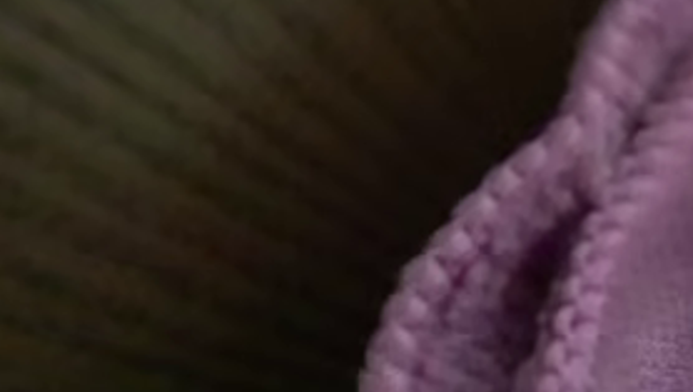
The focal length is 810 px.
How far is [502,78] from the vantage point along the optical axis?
0.080 metres

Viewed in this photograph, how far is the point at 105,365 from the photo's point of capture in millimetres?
66

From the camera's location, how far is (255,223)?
6.9cm

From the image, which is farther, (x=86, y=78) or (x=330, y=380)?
(x=330, y=380)

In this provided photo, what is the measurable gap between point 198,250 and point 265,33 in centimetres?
1.8

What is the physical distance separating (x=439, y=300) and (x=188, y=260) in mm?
22

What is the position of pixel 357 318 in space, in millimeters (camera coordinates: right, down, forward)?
(1, 12, 80)

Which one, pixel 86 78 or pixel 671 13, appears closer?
pixel 86 78

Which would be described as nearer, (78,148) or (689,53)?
(78,148)

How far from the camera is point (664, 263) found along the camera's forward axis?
0.081m

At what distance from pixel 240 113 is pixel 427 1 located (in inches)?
0.78

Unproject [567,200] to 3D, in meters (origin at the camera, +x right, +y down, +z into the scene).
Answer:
(0.021, 0.000, 0.075)

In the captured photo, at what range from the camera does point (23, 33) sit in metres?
0.055

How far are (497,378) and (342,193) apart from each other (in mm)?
22

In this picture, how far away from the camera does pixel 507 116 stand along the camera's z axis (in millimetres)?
83

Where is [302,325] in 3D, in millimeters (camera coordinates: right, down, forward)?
(-4, 12, 76)

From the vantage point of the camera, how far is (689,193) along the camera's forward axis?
0.262 ft

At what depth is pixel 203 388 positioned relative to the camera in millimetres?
72

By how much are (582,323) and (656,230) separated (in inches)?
0.59

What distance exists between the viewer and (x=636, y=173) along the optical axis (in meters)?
0.077

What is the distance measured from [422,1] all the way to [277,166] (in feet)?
0.063
